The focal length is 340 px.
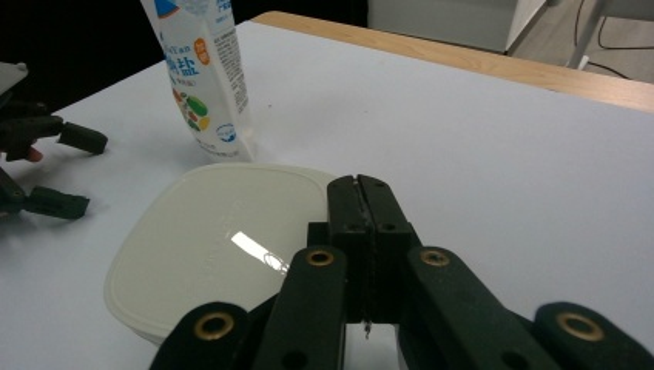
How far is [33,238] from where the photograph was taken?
289mm

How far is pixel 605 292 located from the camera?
203 mm

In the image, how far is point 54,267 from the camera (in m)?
0.264

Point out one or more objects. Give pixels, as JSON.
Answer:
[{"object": "lid", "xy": [224, 238]}]

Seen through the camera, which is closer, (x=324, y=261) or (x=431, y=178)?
(x=324, y=261)

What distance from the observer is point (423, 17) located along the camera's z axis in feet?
5.499

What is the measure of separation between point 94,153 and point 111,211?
0.341 feet

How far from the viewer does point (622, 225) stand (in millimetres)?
232

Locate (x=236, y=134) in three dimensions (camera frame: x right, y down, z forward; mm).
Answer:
(-80, -44, 298)

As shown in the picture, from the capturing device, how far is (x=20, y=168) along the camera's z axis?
359mm

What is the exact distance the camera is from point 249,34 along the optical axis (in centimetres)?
54.9

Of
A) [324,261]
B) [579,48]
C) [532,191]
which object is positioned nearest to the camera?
[324,261]

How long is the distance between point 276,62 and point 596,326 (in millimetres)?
471

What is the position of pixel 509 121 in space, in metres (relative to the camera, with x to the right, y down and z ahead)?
(0.178, -0.062, 0.324)

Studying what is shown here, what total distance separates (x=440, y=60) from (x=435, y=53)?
0.077ft

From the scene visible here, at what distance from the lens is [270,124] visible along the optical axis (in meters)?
0.366

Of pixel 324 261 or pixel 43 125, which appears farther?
pixel 43 125

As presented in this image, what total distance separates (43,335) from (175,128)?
22.9 cm
